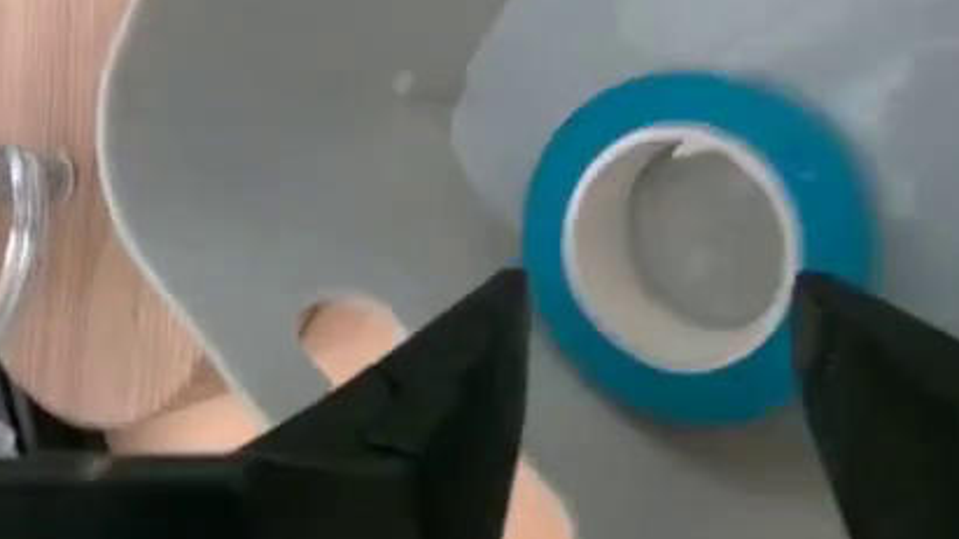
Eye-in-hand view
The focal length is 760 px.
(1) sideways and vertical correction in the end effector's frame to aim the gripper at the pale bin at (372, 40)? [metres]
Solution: left by 0.051m, up by 0.028m
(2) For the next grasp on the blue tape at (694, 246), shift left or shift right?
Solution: right
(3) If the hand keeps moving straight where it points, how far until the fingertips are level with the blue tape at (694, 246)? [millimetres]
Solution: 35mm
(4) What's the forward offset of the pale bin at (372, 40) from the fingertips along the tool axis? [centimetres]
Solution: 4.8cm
